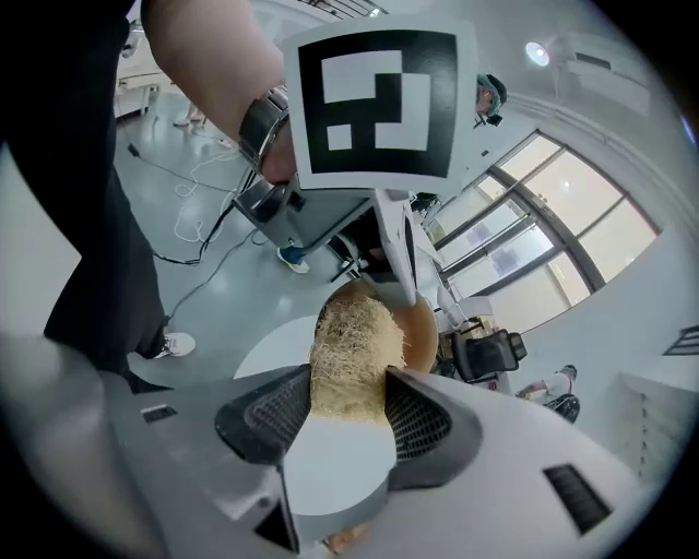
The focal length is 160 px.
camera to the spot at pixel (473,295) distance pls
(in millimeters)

Looks like 2711 millimeters.

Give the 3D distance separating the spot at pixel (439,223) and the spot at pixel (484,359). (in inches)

Close to 128.7 inches.

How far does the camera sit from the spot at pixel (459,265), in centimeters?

304.3 centimeters from the camera.

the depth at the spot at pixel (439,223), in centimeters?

The spot at pixel (439,223) sits about 363.9 centimeters away.

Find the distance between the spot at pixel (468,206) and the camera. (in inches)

The spot at pixel (468,206) sits about 121.2 inches away.

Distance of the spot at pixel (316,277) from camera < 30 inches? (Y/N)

N.

